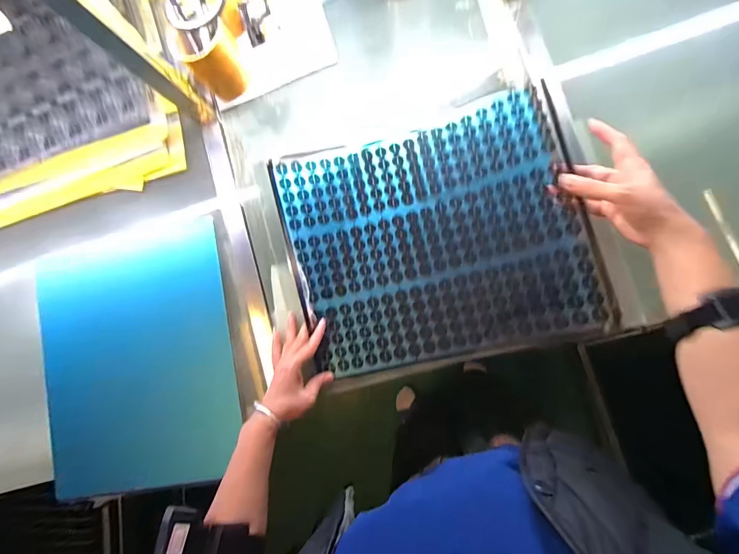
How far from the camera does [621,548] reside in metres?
0.20

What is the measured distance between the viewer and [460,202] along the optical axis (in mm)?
508

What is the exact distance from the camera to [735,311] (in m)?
0.31

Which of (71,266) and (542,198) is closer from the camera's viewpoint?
(542,198)

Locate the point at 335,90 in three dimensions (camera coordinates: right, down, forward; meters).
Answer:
(-0.057, -0.308, 0.590)

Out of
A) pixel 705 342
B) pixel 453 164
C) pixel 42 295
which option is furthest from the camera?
pixel 42 295

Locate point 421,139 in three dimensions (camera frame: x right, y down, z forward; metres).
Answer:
(0.077, -0.205, 0.533)

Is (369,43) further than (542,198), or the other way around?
(369,43)

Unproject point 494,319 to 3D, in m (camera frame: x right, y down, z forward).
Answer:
(0.169, 0.058, 0.485)

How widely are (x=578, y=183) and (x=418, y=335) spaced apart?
0.28 metres

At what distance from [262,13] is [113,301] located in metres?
0.71

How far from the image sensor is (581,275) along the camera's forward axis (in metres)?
0.44

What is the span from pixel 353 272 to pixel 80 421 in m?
0.82

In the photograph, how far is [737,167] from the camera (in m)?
0.50

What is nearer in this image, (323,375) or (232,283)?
(323,375)

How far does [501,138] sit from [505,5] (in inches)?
9.17

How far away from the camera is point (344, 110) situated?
1.925 feet

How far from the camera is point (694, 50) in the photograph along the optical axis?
512mm

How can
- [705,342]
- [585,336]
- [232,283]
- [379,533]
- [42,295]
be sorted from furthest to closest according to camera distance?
[42,295], [232,283], [585,336], [705,342], [379,533]

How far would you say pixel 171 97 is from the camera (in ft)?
1.73

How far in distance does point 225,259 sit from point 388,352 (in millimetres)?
300

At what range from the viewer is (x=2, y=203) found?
2.295 feet

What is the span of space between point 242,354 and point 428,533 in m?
0.41
